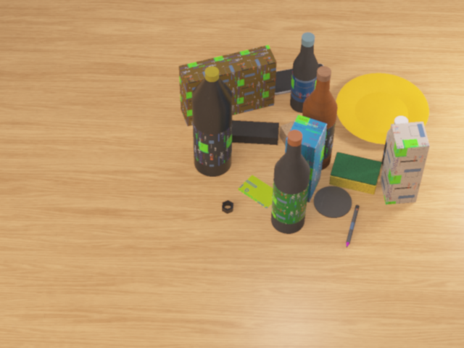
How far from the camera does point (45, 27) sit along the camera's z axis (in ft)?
9.19

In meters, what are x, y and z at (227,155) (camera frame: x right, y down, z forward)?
(-0.011, -0.042, 2.478)

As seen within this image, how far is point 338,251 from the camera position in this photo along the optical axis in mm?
2397

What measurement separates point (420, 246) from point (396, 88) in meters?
0.45

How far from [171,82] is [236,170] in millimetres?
315

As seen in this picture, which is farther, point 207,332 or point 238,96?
point 238,96

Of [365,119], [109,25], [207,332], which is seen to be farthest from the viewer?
[109,25]

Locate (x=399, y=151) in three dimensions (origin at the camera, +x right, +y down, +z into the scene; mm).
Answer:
(356, -47, 2320)

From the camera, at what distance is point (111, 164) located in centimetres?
253.6

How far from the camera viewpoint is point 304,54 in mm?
2492

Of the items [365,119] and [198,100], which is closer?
[198,100]

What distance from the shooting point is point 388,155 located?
239.7 centimetres

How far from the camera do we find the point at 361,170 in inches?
97.66

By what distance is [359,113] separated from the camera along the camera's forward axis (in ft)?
8.63

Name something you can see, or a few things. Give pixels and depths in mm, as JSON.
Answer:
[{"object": "bottle", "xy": [290, 187], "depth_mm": 2285}]

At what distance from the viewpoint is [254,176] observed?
8.263 feet

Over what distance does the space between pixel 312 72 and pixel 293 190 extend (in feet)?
1.18

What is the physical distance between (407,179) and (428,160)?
171 mm
